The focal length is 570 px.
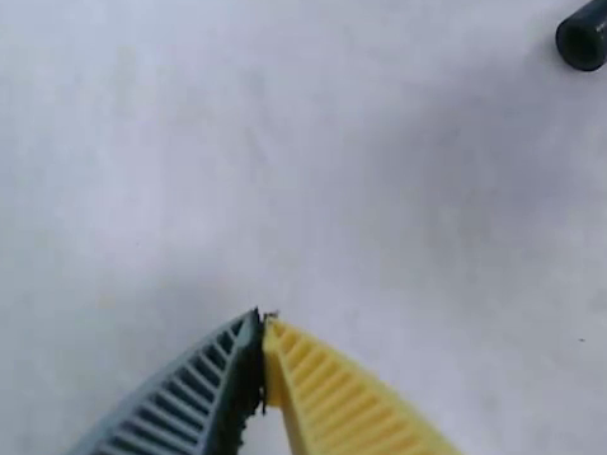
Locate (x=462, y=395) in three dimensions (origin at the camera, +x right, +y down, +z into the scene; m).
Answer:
(0.041, 0.044, 0.149)

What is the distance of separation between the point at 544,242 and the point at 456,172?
3.1 cm

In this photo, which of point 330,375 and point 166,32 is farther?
point 166,32

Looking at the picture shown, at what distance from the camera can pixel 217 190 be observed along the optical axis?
0.560 feet

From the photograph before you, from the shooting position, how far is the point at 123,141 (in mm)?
177

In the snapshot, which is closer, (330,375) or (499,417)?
(330,375)

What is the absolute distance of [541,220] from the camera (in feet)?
0.53

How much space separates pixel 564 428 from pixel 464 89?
3.95 inches

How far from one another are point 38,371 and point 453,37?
0.16 metres

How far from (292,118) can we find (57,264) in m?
0.08

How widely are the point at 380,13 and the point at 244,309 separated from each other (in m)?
0.11

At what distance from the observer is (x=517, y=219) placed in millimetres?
163

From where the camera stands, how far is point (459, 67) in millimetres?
181

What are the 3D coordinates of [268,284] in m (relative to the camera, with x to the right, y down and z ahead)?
(-0.010, 0.016, 0.161)

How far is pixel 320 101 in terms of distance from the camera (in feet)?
0.59

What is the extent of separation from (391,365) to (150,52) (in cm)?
12.4

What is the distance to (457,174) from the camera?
169 millimetres

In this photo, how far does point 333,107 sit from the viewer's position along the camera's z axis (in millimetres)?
178

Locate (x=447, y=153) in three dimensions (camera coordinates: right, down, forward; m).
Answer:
(0.043, -0.022, 0.171)

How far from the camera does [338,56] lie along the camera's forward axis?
0.604ft

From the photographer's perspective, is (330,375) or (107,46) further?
(107,46)
